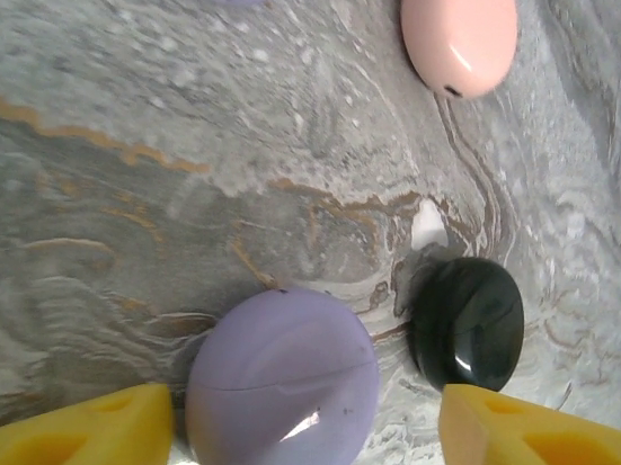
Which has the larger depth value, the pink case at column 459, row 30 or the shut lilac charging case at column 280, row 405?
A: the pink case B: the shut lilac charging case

A

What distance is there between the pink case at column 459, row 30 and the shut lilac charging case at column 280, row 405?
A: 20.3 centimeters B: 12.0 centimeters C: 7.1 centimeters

B

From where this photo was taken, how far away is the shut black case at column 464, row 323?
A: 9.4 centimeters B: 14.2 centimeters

B

